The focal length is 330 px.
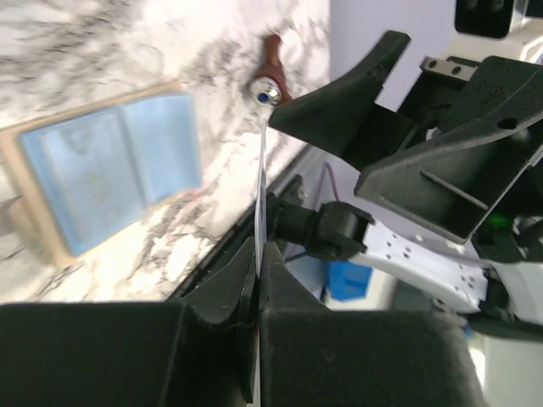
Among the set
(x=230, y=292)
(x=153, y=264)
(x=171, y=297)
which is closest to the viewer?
(x=230, y=292)

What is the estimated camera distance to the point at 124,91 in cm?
25.9

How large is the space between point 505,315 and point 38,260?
55.0 centimetres

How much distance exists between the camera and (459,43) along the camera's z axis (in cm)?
23.5

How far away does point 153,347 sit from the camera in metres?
0.03

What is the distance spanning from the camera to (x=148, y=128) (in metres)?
0.28

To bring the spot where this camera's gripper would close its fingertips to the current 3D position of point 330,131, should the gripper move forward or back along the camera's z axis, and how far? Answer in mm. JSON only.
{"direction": "forward", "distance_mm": 96}

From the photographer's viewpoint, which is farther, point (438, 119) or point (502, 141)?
point (438, 119)

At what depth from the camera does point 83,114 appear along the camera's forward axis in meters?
0.23

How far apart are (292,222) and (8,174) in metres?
0.38

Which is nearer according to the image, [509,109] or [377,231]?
[509,109]

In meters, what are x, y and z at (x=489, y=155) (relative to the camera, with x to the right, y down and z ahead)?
(0.114, -0.027, 0.173)

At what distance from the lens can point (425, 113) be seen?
237 mm

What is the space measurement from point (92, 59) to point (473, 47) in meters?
0.26

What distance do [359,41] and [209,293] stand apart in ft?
2.10

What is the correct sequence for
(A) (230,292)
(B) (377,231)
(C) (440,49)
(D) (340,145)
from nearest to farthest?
(A) (230,292) < (D) (340,145) < (B) (377,231) < (C) (440,49)

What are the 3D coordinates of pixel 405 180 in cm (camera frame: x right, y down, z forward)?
(6.3, -1.3, 16.0)

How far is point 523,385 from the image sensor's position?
8.354 ft

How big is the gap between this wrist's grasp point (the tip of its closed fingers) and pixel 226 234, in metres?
0.30

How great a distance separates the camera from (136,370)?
0.096ft

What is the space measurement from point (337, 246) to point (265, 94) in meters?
0.23

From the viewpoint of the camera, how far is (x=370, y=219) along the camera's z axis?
1.616ft

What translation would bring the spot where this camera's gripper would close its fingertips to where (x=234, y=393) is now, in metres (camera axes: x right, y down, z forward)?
(-0.002, 0.021, -0.079)

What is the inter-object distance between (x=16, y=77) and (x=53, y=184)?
0.218 ft

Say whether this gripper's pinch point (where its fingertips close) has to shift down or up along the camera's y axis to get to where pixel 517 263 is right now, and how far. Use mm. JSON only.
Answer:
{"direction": "down", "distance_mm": 32}

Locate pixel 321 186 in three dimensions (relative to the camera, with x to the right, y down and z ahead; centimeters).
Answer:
(10.9, -4.7, 75.6)

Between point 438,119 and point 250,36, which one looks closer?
point 438,119
